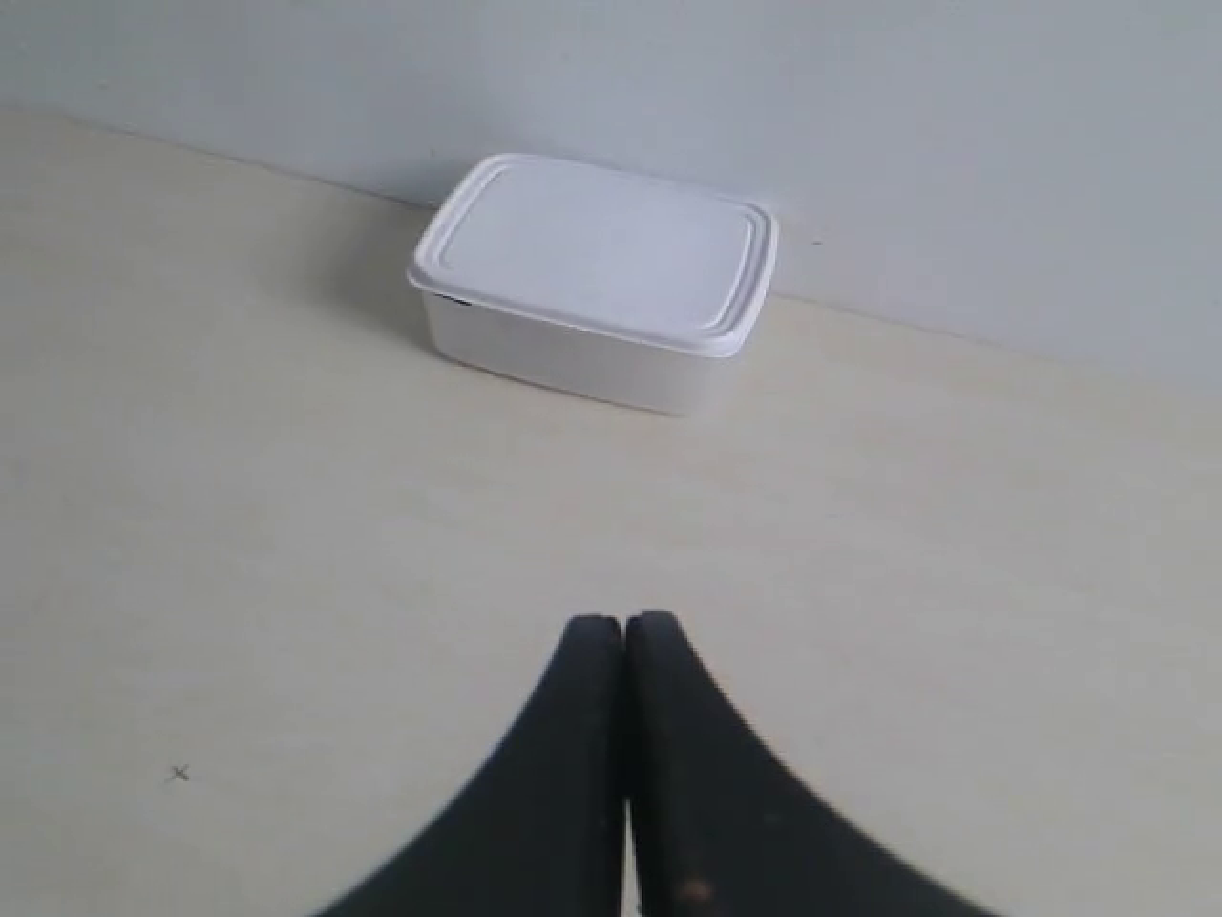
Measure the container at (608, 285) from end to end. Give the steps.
Actual size ~ 18.7 cm
Endpoints: (422, 239), (754, 318)
Size in the image = sqrt((754 - 422)**2 + (318 - 239)**2) = 341 px
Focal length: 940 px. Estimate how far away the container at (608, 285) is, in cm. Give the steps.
Depth = focal length * actual size / size in the image = 940 * 18.7 / 341 = 51.5 cm
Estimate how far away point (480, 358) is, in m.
0.525
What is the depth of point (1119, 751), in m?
0.398
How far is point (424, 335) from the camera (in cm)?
55.9
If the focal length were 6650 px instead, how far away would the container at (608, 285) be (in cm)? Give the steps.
Depth = focal length * actual size / size in the image = 6650 * 18.7 / 341 = 364.7 cm
